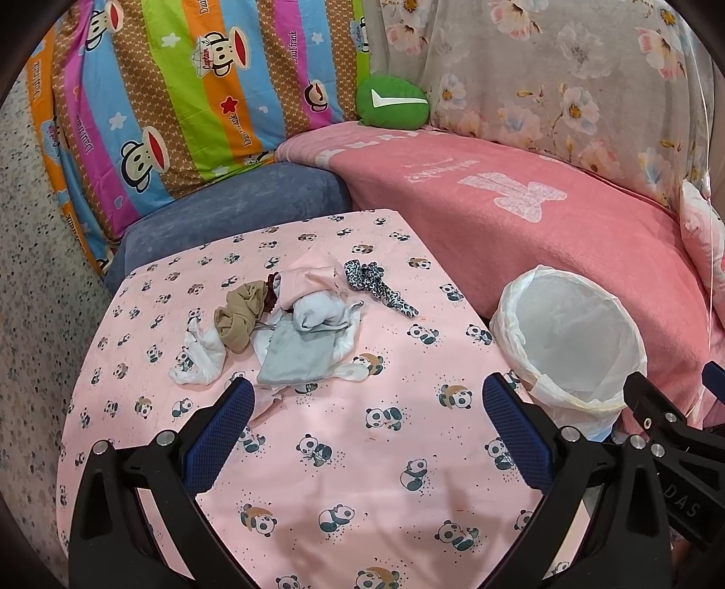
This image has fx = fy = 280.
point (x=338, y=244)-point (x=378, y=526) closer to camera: Point (x=378, y=526).
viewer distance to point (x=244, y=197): 30 inches.
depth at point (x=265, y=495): 8 inches.
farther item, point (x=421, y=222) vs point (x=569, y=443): Point (x=421, y=222).
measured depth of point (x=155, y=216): 28 inches.
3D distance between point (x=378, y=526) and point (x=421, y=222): 23 inches.
